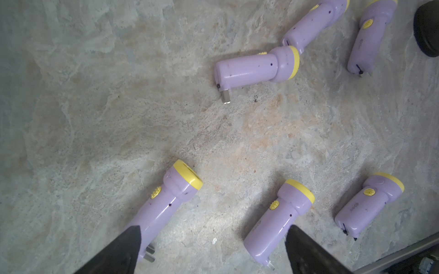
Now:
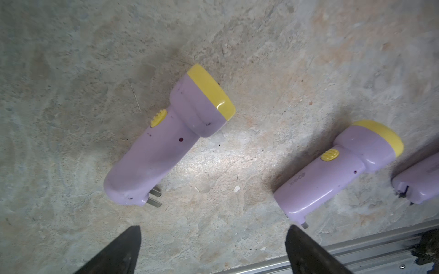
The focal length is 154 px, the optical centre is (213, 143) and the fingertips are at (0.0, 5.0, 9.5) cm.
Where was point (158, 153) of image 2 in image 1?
[154, 216]
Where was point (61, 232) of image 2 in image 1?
out of view
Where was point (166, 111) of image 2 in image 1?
[161, 188]
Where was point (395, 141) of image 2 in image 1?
[307, 192]
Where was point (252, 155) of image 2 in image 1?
[222, 211]
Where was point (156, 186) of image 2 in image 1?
[150, 244]
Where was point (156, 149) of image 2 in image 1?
[153, 213]
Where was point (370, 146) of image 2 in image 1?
[294, 196]
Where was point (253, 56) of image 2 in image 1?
[213, 148]
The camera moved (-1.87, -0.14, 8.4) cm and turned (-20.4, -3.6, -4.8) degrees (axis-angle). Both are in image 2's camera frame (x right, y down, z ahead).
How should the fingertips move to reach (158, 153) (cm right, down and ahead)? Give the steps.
In image 1: (154, 216)
Lens distortion: small
Without the rotation = (154, 216) rotated by (20.4, 3.6, 4.8) degrees = (166, 151)
Shift in x = 166 - 158 = 8 px, too small to triangulate
Depth: about 11.7 cm
Right of the camera = (x - centre x) * depth / focal length = (158 - 213) * 11.7 / 154 = -4.2 cm
Down from the camera = (y - centre y) * depth / focal length = (153 - 143) * 11.7 / 154 = 0.8 cm
From the fingertips = (right, down, depth) - fingertips = (-4.2, 0.8, 11.7) - (0.0, 5.0, 9.5) = (-4.2, -4.2, 2.2) cm
Between the fingers? no
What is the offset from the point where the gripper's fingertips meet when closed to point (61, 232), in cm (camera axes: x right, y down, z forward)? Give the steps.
In image 1: out of view, so can't triangulate
Depth: about 16.1 cm
Right of the camera: about -16.0 cm
Down from the camera: about 8.7 cm
From the fingertips = (right, down, depth) - fingertips = (-16.0, 8.7, 16.1) - (0.0, 5.0, 9.5) = (-16.0, 3.7, 6.6) cm
Between the fingers? no
